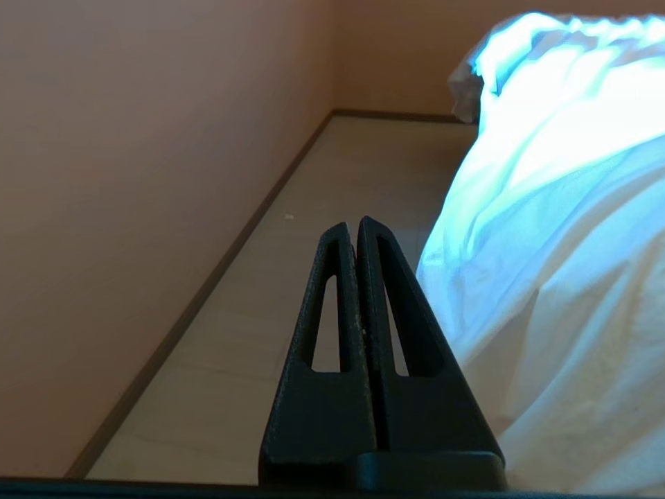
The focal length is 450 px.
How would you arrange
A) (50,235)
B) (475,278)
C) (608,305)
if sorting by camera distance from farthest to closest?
(50,235) > (475,278) > (608,305)

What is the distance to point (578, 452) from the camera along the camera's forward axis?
1.200 feet

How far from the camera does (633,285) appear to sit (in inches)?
12.62

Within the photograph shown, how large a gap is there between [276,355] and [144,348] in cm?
31.0

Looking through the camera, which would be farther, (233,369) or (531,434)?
(233,369)

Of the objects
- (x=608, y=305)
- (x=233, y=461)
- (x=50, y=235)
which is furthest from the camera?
(x=233, y=461)

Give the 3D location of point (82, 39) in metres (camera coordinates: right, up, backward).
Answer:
(-0.413, 0.347, -0.724)

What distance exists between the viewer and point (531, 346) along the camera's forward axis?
0.36m

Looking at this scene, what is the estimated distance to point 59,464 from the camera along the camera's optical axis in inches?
31.19

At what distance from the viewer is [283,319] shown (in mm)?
1212

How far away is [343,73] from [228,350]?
180.8 cm

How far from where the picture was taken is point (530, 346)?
35.8 cm

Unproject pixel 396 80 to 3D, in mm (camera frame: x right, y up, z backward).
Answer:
(338, 902, -2412)

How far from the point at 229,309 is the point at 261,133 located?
622 mm

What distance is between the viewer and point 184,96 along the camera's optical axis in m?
1.03

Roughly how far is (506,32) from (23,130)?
1.17 meters

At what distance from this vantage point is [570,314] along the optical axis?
1.112 ft

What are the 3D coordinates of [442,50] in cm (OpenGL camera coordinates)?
(54.1, 98.8, -225.2)

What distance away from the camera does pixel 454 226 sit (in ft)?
1.57

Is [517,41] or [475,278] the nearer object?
[475,278]

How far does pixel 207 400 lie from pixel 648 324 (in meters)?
0.90

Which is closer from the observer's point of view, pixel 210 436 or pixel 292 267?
pixel 210 436

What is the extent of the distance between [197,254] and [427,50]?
5.574ft
